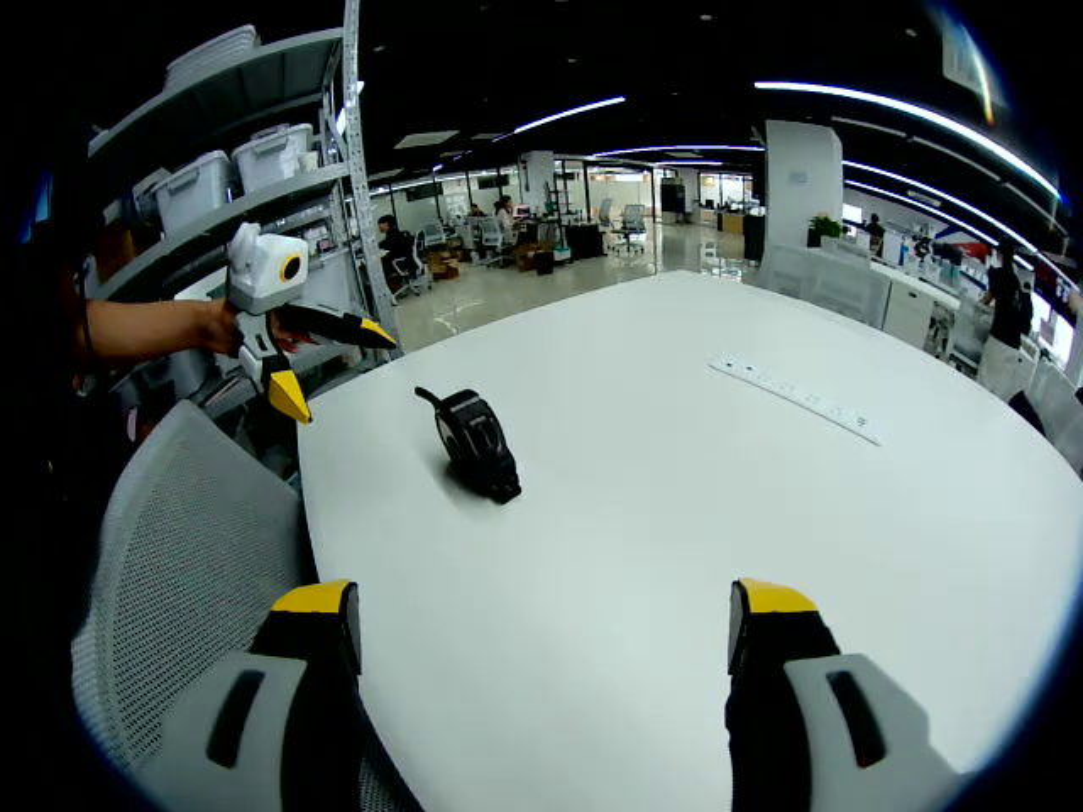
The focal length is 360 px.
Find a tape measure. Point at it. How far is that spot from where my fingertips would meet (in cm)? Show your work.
Where the fingertips would meet: at (559, 580), depth ≈ 12.5 cm
Tape measure: at (478, 447), depth ≈ 31.5 cm
Forward = object depth - fingertip depth = 31.5 - 12.5 = 19.0 cm
Right of the fingertips ≈ -6.7 cm
Down from the fingertips ≈ -3.5 cm
Total distance = √(forward² + right² + down²) = √(19.0² + (-6.7)² + (-3.5)²) = 20.4 cm
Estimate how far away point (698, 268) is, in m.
4.147
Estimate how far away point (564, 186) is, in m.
5.077
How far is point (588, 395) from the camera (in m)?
0.471
